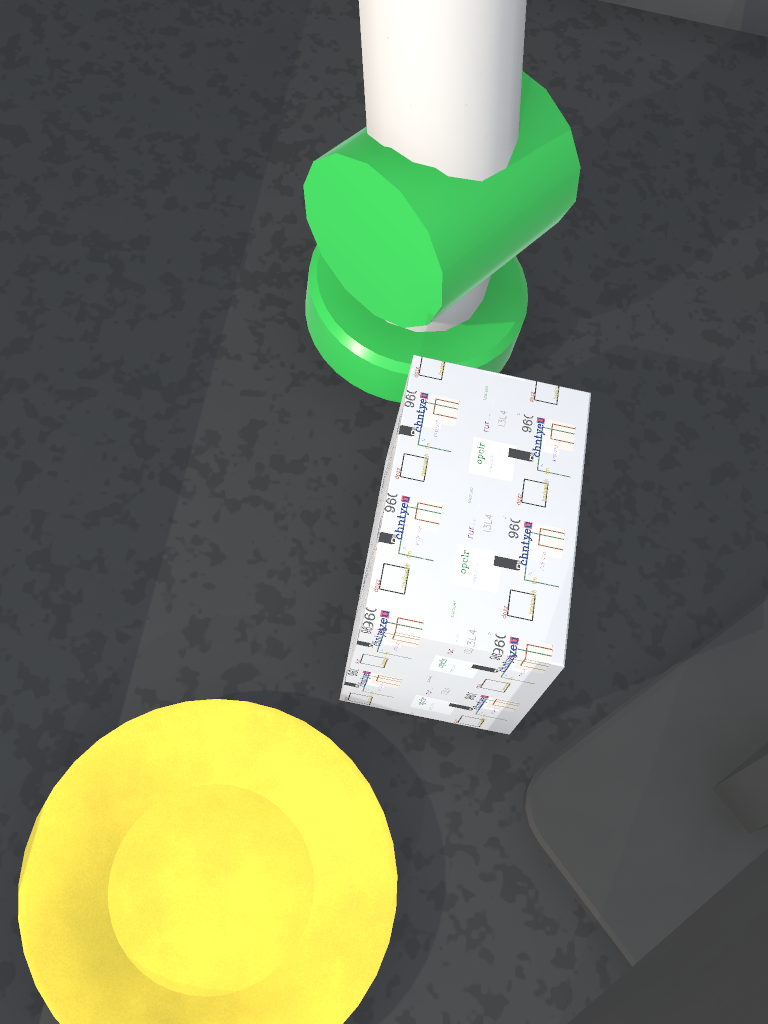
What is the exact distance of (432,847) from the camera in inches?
20.04

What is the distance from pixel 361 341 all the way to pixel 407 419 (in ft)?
0.349

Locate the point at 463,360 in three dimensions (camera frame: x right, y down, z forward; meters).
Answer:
(0.041, -0.078, 0.588)

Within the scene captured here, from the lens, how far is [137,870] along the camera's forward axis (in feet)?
1.590

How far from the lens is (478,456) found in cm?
48.9

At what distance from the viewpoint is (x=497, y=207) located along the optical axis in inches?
20.30

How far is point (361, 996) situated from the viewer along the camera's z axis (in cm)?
45.9

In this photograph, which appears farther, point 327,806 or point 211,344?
point 211,344

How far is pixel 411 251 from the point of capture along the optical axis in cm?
51.1

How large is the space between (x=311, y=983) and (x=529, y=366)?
1.116 ft

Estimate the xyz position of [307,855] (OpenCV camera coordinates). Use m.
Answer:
(-0.033, 0.150, 0.497)

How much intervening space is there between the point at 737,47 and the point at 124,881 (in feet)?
2.164

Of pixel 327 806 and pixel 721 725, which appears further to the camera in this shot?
pixel 721 725

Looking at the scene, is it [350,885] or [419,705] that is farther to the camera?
[419,705]

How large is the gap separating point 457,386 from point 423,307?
5.1 centimetres

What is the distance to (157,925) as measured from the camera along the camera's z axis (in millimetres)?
476

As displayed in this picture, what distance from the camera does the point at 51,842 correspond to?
18.62 inches
